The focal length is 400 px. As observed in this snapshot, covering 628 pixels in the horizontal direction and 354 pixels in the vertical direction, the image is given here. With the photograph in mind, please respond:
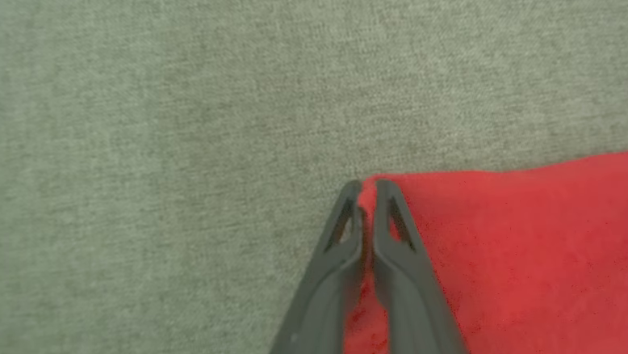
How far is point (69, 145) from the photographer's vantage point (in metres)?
0.110

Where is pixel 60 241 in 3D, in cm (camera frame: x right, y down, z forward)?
(-6.4, 1.6, 10.9)

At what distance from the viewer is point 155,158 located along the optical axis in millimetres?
107

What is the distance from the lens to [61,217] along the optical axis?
0.109 m

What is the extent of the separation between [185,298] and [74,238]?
0.108 ft

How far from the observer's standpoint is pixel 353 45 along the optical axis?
10.3cm

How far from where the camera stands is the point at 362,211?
0.089m

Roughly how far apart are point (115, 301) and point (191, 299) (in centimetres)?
1.9

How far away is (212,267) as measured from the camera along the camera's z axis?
10.3 centimetres

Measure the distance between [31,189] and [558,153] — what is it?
137 millimetres

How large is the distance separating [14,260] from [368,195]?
0.304ft

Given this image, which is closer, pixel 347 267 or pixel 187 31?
pixel 347 267

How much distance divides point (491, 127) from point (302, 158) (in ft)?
0.162

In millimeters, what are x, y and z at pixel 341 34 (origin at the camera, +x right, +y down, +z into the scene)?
(7, -38, 104)

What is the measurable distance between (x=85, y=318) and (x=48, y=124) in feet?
0.168

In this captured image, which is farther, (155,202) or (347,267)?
(155,202)

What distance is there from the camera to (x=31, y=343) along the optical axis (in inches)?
4.25

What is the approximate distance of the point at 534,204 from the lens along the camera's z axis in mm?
91

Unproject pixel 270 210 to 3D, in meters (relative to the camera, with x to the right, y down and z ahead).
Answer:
(-0.011, 0.008, 0.102)

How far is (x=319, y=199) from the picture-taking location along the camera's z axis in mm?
101

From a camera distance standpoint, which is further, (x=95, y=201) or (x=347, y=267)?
(x=95, y=201)
